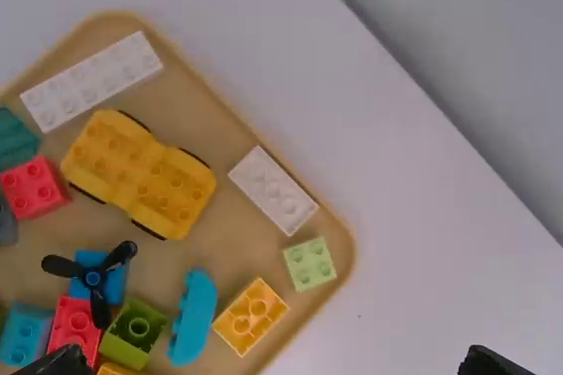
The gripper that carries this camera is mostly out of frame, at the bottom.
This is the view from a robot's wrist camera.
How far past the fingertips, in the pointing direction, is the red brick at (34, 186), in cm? about 17.2cm
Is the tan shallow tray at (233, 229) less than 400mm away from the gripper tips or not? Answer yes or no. yes
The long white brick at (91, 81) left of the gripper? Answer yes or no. yes
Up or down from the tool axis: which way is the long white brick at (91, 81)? up
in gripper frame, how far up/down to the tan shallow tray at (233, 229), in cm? 5.7cm down
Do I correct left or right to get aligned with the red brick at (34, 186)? left
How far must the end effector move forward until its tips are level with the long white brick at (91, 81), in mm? about 223mm
